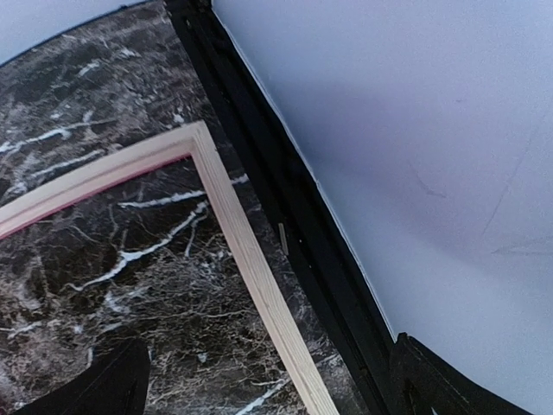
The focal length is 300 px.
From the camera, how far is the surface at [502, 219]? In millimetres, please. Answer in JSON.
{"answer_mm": 125}
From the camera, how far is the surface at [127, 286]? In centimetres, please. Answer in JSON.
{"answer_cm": 22.1}
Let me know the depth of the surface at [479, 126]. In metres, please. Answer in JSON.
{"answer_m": 0.120}
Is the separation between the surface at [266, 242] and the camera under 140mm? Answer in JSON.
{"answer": false}
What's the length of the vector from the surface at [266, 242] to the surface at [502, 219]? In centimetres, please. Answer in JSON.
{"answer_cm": 17.9}
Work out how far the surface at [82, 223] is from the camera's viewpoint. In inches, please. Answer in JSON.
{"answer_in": 9.0}
